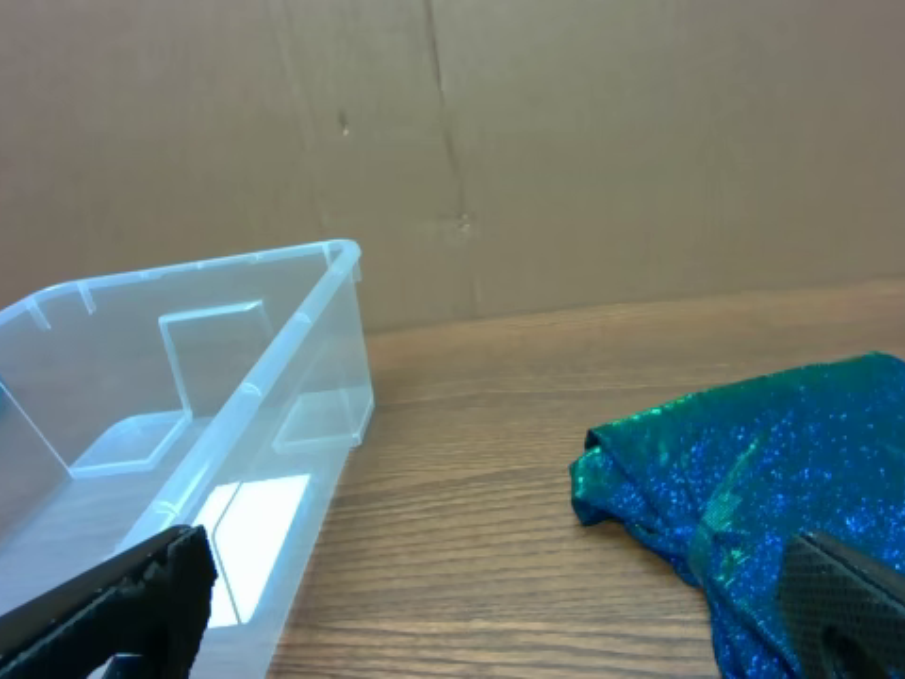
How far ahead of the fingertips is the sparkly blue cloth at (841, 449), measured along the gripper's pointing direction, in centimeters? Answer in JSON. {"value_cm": 19.4}
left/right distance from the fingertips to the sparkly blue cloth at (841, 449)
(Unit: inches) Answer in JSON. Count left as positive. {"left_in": -7.1}
